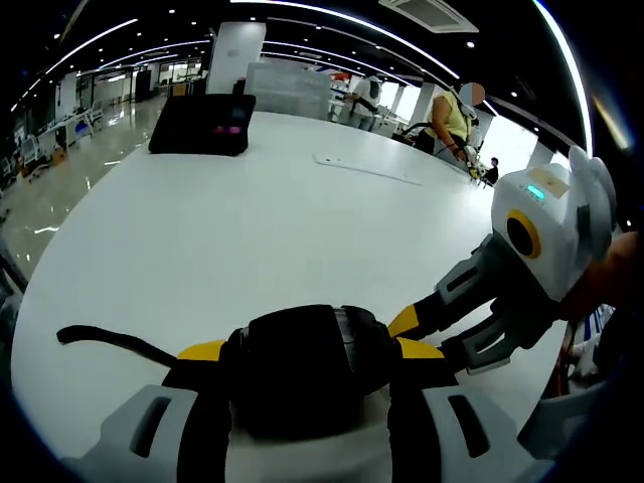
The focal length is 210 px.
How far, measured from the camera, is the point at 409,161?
752 mm

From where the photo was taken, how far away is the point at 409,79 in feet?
15.452

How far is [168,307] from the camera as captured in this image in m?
0.146

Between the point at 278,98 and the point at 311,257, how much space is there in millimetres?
1023

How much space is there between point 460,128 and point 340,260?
155.6 cm

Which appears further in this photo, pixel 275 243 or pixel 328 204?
pixel 328 204

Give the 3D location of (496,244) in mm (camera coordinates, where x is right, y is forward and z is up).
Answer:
(127, 110, 1)

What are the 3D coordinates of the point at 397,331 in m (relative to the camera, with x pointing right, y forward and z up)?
(0.063, 0.147, -0.067)

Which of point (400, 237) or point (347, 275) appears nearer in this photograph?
point (347, 275)

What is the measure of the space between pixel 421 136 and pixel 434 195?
43.60 inches

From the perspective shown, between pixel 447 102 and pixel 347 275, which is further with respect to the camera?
pixel 447 102

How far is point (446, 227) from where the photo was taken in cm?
38.9

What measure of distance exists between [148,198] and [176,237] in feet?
0.375

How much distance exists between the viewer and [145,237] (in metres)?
0.188

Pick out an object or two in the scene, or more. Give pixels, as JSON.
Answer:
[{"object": "black strap", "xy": [102, 337]}]

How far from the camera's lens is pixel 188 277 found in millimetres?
174

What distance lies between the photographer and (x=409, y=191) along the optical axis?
1.571ft

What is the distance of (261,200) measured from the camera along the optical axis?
0.292 metres
